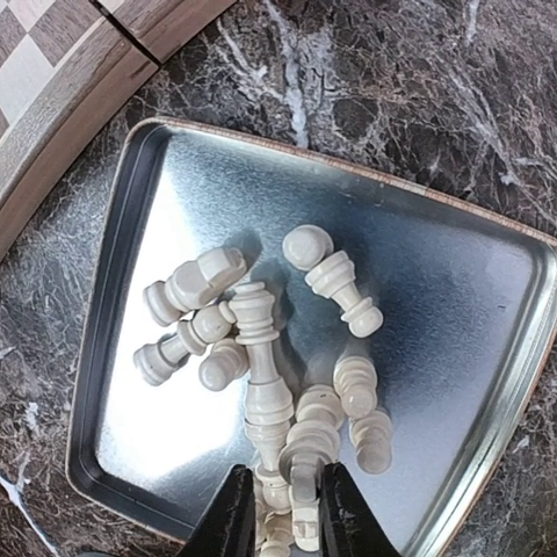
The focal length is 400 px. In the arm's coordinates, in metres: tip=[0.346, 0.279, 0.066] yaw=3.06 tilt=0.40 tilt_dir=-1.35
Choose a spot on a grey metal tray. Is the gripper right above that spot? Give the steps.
Grey metal tray: pixel (470, 284)
Going straight down, the gripper lands at: (299, 426)
Error right in the image ~ 0.060 m
Error up in the image ~ 0.046 m
Image right, in the arm's axes = (cos(yaw), sin(yaw)) = (cos(3.06), sin(3.06)) = (-0.997, 0.082)
Image up, in the arm's axes = (-sin(yaw), cos(yaw)) = (-0.082, -0.997)
Move = error right * image right + error up * image up = 0.060 * (-0.997, 0.082) + 0.046 * (-0.082, -0.997) = (-0.064, -0.041) m
Target = tip + move = (0.346, 0.279) + (-0.064, -0.041) = (0.282, 0.238) m
Distance to move = sqrt((-0.064)**2 + (-0.041)**2) = 0.076 m
Lined up (within 0.02 m)? 0.076 >= 0.02, so no
